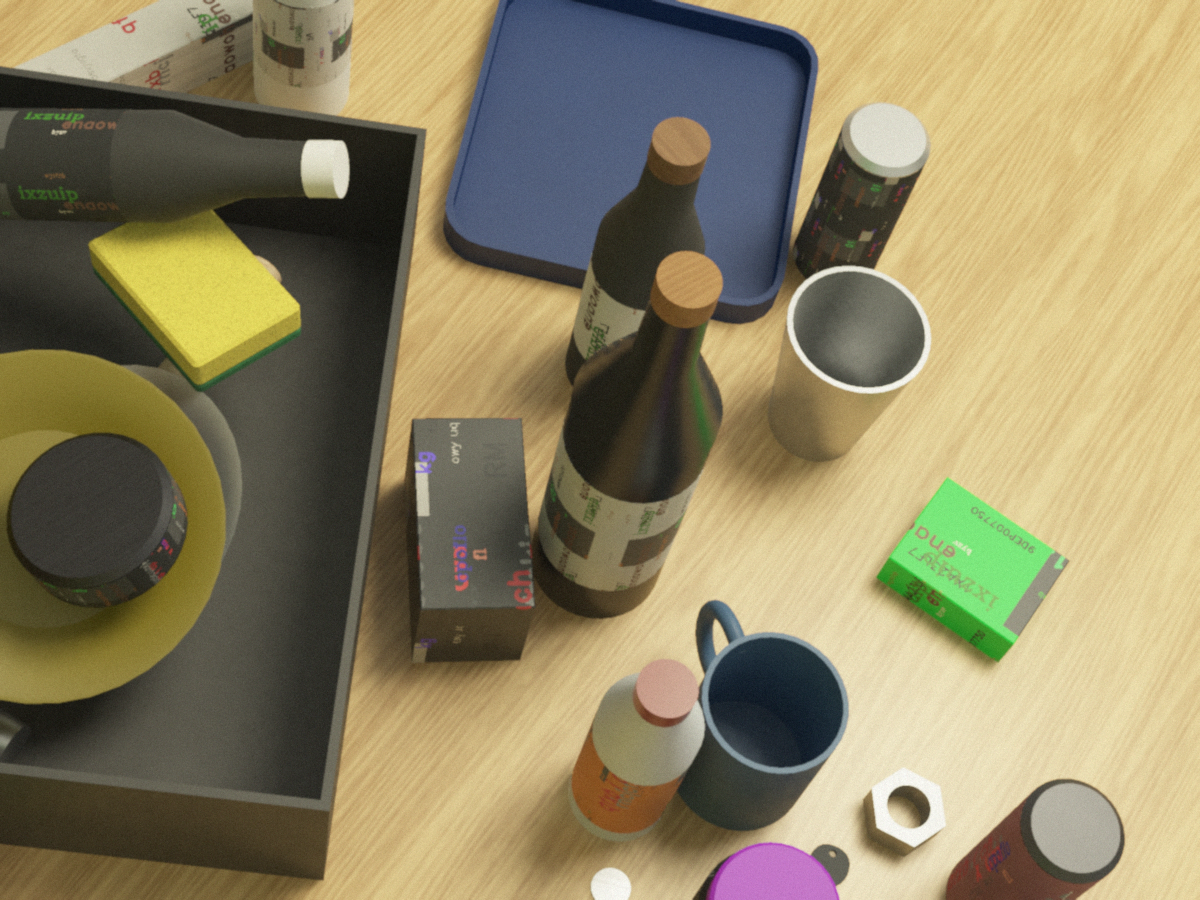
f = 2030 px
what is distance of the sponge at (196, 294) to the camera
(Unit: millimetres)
1083 millimetres
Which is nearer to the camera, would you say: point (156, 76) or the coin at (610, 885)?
the coin at (610, 885)
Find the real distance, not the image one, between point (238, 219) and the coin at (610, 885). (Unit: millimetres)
460 millimetres
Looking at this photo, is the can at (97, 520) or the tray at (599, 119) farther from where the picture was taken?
the tray
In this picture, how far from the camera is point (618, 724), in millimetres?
992 millimetres
